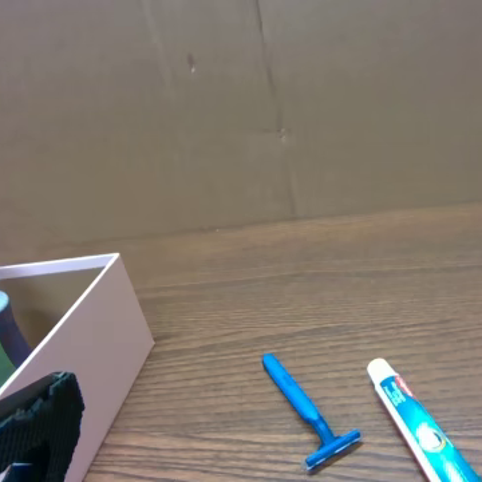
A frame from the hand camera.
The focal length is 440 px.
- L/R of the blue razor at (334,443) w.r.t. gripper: right
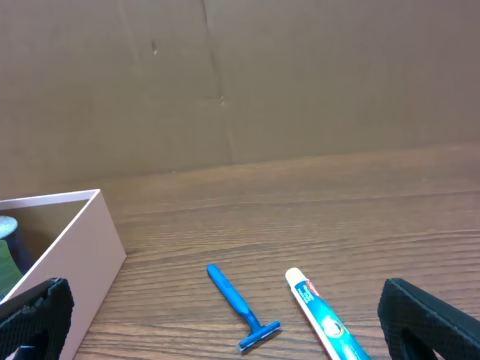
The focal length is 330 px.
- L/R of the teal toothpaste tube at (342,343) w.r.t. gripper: right
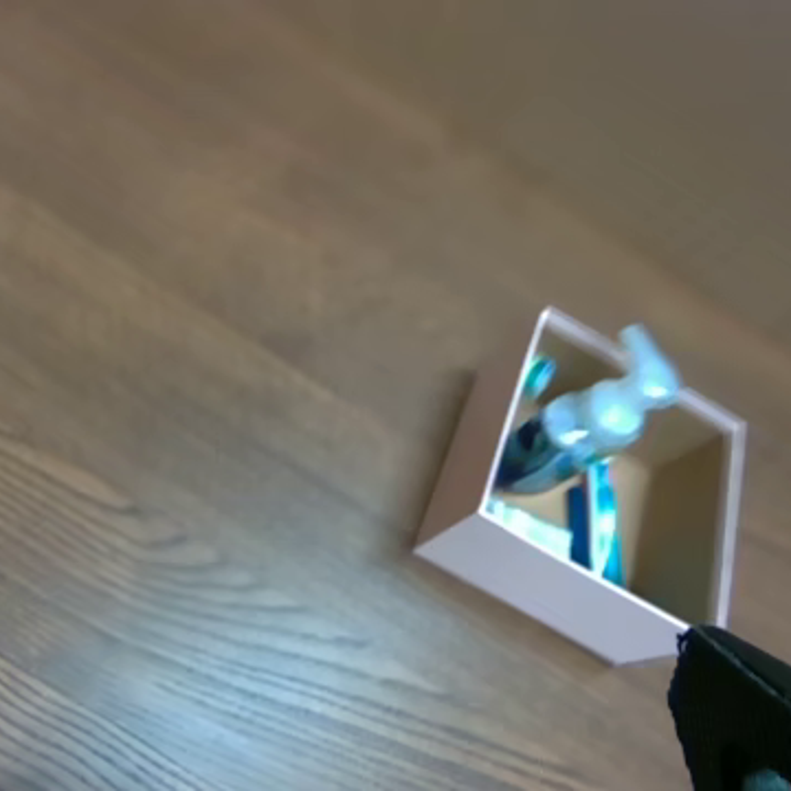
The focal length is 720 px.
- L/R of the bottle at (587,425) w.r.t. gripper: right
